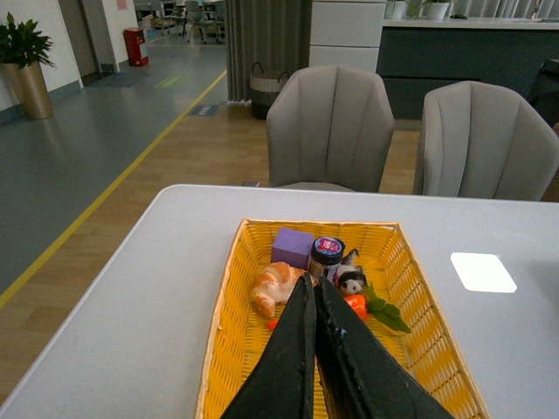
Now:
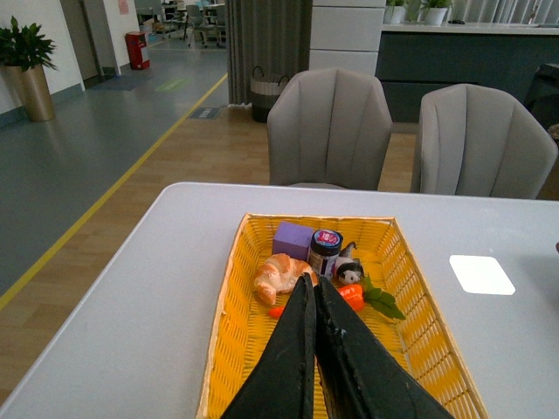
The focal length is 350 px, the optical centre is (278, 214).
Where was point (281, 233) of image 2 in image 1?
[280, 240]
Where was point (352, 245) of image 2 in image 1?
[354, 252]
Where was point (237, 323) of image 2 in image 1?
[234, 337]
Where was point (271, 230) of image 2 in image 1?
[270, 236]
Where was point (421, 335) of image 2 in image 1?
[427, 350]
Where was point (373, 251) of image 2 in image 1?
[376, 258]
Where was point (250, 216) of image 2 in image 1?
[248, 222]
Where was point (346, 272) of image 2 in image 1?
[348, 282]
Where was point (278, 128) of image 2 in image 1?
[277, 127]
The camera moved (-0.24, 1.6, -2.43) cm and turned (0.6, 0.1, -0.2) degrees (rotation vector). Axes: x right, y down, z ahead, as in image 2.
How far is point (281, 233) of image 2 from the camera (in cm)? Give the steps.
Match in image 1: (280, 240)
Lens distortion: small
With the camera's turn undone = (280, 240) rotated by (-0.6, -0.1, 0.2) degrees = (279, 244)
Shift in y = 244 − 233 = 11 px
Pixels from centre = 244 − 214 = 30 px
Depth = (focal length × move down − pixels from centre × move ahead) / shift = (350 × 1.6 − 30 × (-2.43)) / 11 = (560 − (-72.9)) / 11 = 632.9 / 11 = 57.5 cm
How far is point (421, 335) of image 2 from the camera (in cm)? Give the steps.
Match in image 1: (427, 350)
Lens distortion: small
With the camera's turn undone = (427, 350) rotated by (-0.6, -0.1, 0.2) degrees = (426, 355)
Shift in y = 355 − 335 = 20 px
Pixels from centre = 355 − 214 = 141 px
Depth = (focal length × move down − pixels from centre × move ahead) / shift = (350 × 1.6 − 141 × (-2.43)) / 20 = (560 − (-342.63)) / 20 = 902.63 / 20 = 45.1 cm
